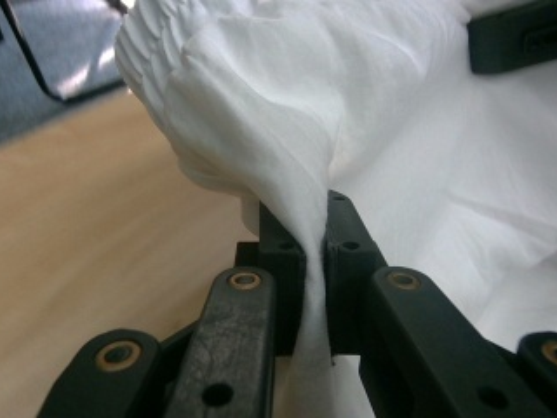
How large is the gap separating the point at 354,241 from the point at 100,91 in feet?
4.24

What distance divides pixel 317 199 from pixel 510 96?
0.15 m

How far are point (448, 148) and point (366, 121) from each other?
0.06 m

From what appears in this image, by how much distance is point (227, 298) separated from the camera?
2.63 inches

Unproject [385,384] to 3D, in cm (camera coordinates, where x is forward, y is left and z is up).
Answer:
(7.0, -2.0, -3.2)

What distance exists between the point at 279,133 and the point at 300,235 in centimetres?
2.9

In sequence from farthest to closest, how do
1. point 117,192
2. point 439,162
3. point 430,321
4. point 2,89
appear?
point 2,89 → point 117,192 → point 439,162 → point 430,321

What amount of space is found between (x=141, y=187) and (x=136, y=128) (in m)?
0.06

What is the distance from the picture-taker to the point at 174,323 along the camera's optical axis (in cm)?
22.0

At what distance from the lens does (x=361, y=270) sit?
0.08 meters

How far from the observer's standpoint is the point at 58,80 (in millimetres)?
1173

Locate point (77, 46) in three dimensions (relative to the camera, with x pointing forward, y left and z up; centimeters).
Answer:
(128.1, 69.8, 56.5)

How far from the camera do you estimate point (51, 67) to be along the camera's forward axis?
1205 millimetres

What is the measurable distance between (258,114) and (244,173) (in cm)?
1.6

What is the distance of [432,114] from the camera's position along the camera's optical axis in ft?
0.57

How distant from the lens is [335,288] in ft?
0.27

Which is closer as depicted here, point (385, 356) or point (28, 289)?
point (385, 356)

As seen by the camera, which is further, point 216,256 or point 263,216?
point 216,256

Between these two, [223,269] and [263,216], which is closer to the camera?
[263,216]

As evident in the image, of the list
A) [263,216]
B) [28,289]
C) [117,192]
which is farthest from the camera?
[117,192]

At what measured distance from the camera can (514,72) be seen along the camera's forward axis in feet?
0.60

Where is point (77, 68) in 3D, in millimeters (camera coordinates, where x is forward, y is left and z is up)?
(1215, 662, 461)

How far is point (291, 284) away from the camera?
8.1cm
